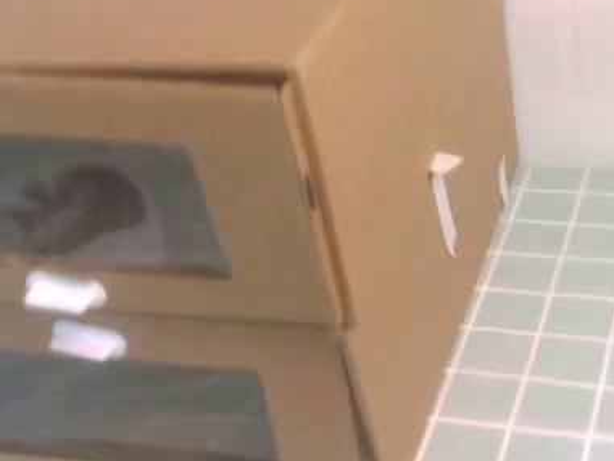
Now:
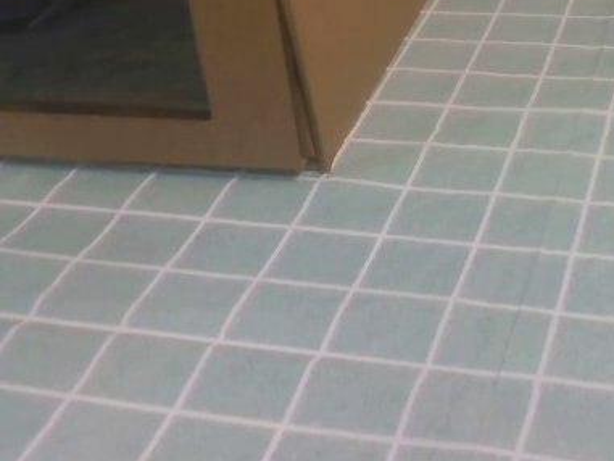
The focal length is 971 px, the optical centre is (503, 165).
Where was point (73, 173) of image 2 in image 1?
out of view
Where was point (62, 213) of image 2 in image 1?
out of view
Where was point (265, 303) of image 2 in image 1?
out of view
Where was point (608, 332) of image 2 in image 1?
out of view
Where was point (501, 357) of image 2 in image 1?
out of view
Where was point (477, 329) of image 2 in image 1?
out of view
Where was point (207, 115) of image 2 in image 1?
out of view
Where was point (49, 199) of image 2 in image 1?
out of view
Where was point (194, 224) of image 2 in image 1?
out of view
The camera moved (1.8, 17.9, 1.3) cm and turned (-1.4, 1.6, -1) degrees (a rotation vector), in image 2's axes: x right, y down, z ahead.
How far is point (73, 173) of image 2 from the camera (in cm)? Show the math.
Same point in image 1: out of view, so can't triangulate
Depth ≈ 54.6 cm
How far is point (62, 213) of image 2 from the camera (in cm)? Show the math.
Same point in image 1: out of view, so can't triangulate
Depth ≈ 51.4 cm
